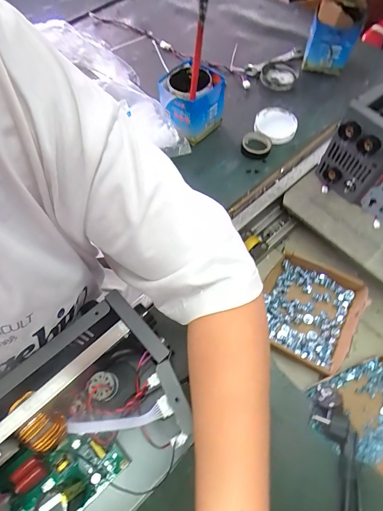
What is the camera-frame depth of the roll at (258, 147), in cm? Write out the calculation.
Edges: (240, 145), (272, 145)
Actual size across the view ≈ 6.3 cm
Size in the image = 272 - 240 = 32 px
Focal length ≈ 300 px
Distance from the camera = focal length × actual size / size in the image = 300 × 6.3 / 32 = 59.1 cm
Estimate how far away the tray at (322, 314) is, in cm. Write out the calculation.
Edges: (263, 282), (360, 320)
Actual size across the view ≈ 18.1 cm
Size in the image = √((360 - 263)² + (320 - 282)²) = 104 px
Distance from the camera = focal length × actual size / size in the image = 300 × 18.1 / 104 = 52.2 cm
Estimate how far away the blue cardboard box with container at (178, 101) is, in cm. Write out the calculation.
Edges: (173, 68), (218, 126)
Actual size across the view ≈ 14.7 cm
Size in the image = √((218 - 173)² + (126 - 68)²) = 73 px
Distance from the camera = focal length × actual size / size in the image = 300 × 14.7 / 73 = 60.4 cm
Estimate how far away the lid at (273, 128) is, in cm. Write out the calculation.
Edges: (253, 126), (298, 126)
Actual size across the view ≈ 9.3 cm
Size in the image = 298 - 253 = 45 px
Distance from the camera = focal length × actual size / size in the image = 300 × 9.3 / 45 = 62.0 cm
